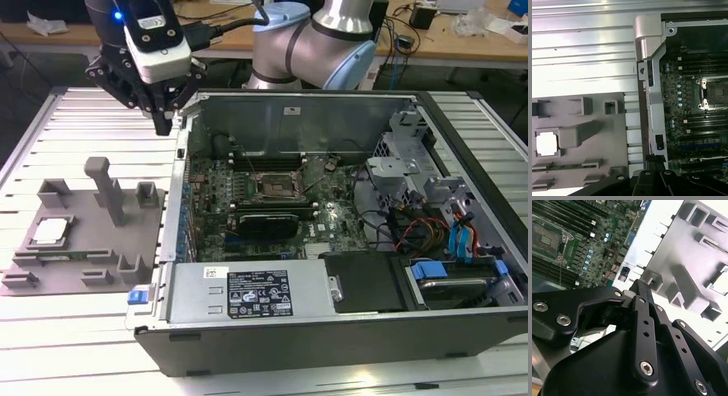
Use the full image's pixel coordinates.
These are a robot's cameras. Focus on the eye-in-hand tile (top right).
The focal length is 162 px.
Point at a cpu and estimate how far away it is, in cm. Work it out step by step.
Location: (546, 145)
Endpoints: (546, 132), (547, 155)
Size in the image = sqrt((547 - 546)^2 + (155 - 132)^2) = 23 px
Physical size: about 5.0 cm
Depth = focal length * physical size / size in the image = 162 * 5.0 / 23 = 35.2 cm
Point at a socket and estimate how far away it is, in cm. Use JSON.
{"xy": [717, 90], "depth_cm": 36.1}
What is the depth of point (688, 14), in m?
0.214
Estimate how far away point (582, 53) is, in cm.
37.8
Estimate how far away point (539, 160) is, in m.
0.357
